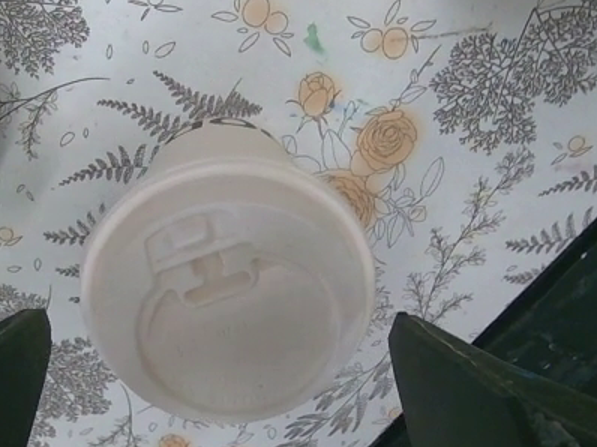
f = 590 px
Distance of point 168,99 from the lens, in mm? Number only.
257

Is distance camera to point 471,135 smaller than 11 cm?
No.

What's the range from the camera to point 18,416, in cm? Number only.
12.2

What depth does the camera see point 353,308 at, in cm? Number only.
17.5

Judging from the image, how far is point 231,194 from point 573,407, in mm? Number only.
93

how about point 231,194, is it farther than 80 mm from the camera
Yes.

